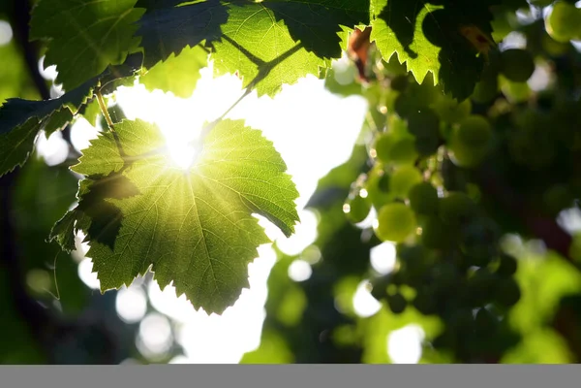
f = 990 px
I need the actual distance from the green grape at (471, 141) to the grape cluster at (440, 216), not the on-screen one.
1.4 inches
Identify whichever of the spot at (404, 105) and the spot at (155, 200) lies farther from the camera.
the spot at (404, 105)
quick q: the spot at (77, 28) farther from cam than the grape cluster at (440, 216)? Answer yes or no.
no
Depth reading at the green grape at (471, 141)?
16.8 inches
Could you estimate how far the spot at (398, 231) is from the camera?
17.7 inches
